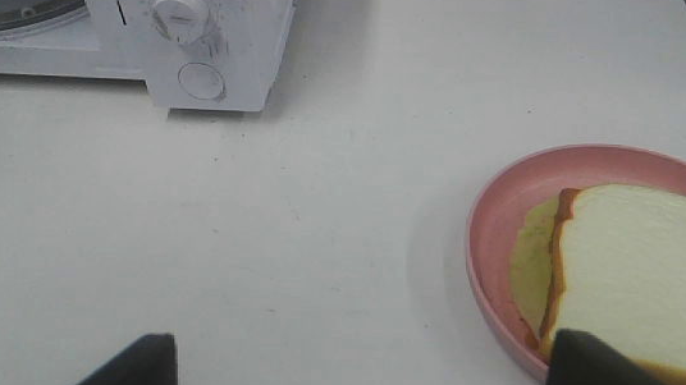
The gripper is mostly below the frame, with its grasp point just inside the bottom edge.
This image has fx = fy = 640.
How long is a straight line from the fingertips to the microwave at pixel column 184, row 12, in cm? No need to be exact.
38 cm
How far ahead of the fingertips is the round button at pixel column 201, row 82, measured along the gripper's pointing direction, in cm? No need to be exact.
41 cm
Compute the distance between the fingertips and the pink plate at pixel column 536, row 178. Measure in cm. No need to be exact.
38 cm
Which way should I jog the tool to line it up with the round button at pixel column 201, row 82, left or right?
Left
